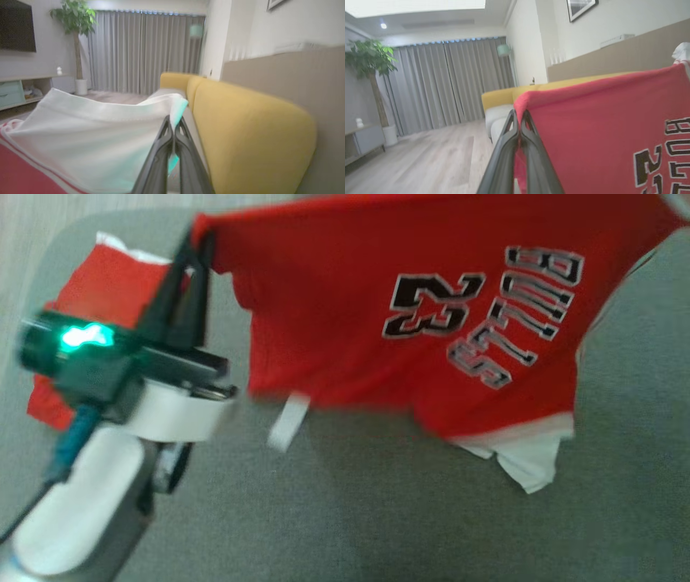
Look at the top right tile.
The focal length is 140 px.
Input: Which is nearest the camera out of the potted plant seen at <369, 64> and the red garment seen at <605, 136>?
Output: The red garment is the nearer one.
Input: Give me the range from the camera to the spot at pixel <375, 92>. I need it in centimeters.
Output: Roughly 242.7 centimeters from the viewpoint.
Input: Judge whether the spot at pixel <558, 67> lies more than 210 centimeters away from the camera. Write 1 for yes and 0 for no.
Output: 0
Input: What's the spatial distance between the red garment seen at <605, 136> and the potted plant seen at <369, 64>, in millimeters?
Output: About 3515 millimeters.
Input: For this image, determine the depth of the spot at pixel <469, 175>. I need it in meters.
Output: Its depth is about 1.179 meters.
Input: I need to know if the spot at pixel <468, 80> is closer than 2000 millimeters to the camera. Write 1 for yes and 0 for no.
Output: 0
